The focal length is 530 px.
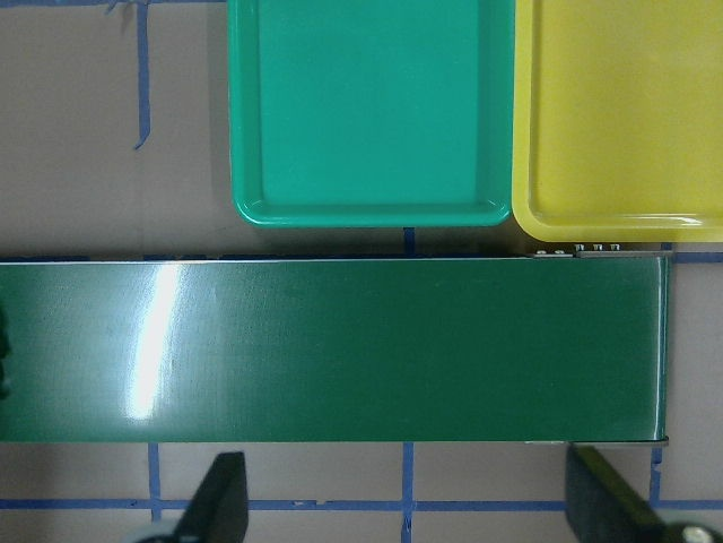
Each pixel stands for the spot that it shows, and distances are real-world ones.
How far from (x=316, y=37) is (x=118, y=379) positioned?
1.121ft

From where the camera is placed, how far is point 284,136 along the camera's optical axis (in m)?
0.481

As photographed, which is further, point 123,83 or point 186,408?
point 123,83

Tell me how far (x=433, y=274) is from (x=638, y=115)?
9.75 inches

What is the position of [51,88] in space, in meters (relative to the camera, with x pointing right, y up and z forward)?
(-0.289, 0.169, 0.483)

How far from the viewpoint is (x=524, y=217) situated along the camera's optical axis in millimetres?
455

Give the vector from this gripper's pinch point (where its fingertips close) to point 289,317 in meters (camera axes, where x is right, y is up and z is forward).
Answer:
(-0.072, 0.021, 0.267)

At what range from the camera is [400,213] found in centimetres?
46.8

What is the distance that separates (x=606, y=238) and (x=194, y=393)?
374 mm

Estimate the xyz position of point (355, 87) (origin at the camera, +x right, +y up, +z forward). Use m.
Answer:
(-0.008, 0.167, 0.476)

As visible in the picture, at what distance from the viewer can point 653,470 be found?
0.502 metres

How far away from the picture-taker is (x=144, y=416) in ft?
1.426

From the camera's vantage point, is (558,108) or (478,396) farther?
(558,108)

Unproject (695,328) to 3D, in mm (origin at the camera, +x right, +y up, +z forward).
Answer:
(311, -53, 491)

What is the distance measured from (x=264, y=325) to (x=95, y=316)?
13.9 cm

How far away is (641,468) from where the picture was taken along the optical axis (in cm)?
50.2

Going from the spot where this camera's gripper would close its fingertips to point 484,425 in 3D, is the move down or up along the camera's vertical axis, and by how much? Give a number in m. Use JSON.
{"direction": "down", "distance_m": 0.068}

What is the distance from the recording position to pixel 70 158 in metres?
0.489

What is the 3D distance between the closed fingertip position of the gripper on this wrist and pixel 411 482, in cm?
37.7

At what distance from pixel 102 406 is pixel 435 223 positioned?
321 millimetres

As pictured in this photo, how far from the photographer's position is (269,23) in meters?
0.473

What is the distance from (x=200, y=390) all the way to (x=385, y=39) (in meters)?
0.346

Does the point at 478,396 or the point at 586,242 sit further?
the point at 586,242

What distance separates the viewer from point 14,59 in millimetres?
482

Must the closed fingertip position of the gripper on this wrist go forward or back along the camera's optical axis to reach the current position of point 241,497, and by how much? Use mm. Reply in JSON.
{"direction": "back", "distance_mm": 20}
